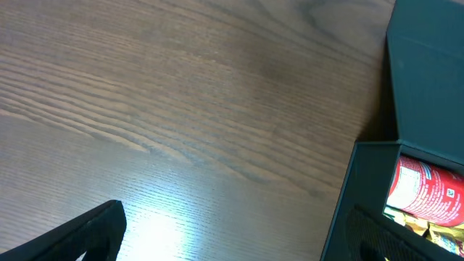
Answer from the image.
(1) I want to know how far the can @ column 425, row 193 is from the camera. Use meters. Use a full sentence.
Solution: Measured from the camera, the can @ column 425, row 193 is 0.258 metres away.
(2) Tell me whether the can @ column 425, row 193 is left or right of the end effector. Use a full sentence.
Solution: With respect to the fingers, the can @ column 425, row 193 is located on the right.
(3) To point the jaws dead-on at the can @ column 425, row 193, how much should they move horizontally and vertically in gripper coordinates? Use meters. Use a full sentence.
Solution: To line the gripper up with the can @ column 425, row 193 in its own frame, it should move 0.214 metres to the right and 0.104 metres down.
